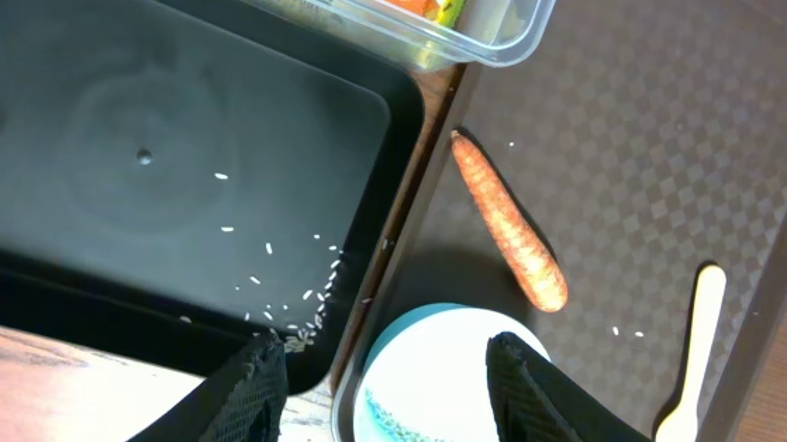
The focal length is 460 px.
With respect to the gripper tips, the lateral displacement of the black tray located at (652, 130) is 19.0 cm right.
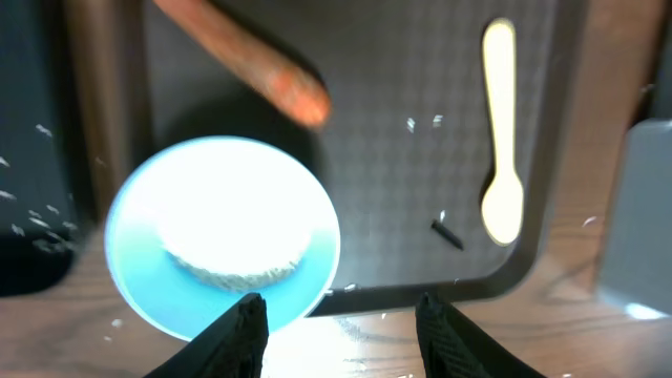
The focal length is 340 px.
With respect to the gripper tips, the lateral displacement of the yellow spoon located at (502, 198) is 12.6 cm right.
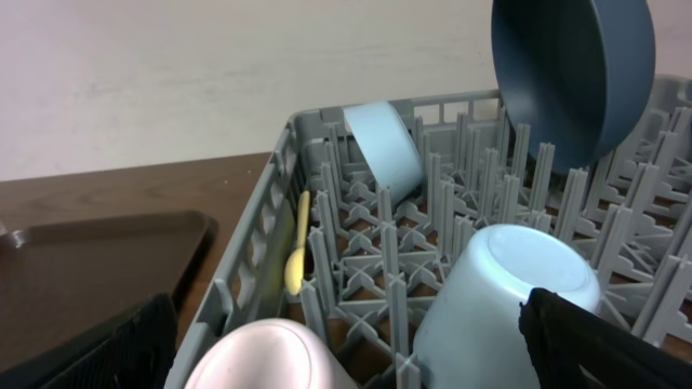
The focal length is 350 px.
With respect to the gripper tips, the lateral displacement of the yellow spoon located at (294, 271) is 4.4 cm left.
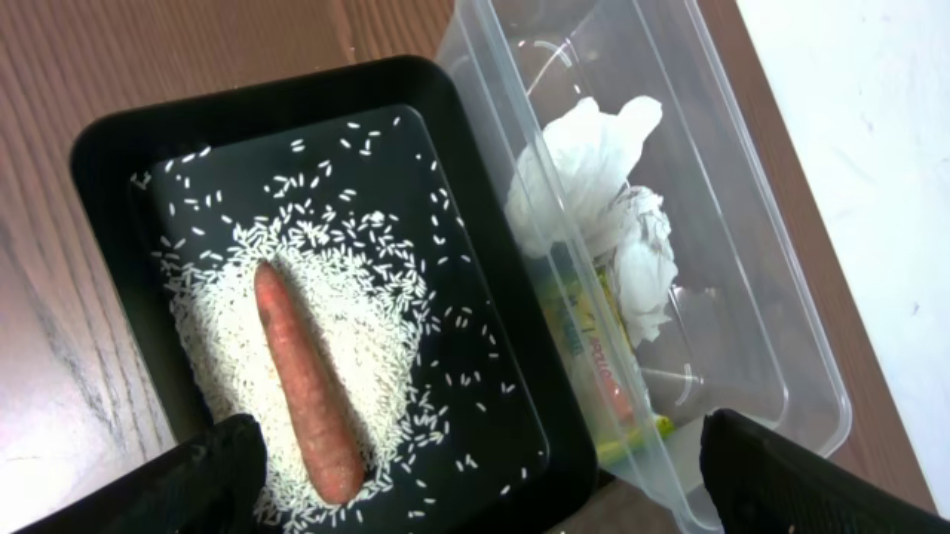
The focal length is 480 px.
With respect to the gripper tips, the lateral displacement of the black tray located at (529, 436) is 3.2 cm right.
